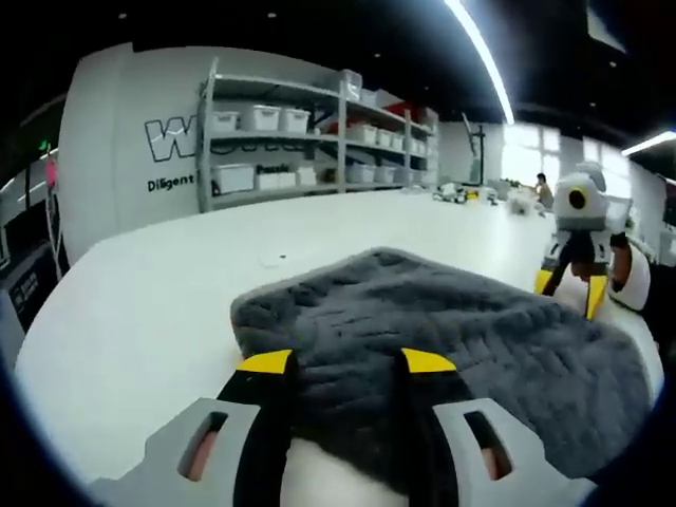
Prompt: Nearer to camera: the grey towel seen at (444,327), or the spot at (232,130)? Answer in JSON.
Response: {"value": "grey towel seen at (444,327)"}

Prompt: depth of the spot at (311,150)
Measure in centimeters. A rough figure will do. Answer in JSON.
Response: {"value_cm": 278}

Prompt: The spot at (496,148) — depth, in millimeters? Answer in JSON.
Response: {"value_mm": 4255}

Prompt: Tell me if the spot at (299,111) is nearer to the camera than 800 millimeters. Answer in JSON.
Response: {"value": false}

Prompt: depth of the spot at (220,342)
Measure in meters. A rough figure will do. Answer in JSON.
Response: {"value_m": 0.15}

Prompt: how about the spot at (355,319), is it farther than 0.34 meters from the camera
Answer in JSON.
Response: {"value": false}

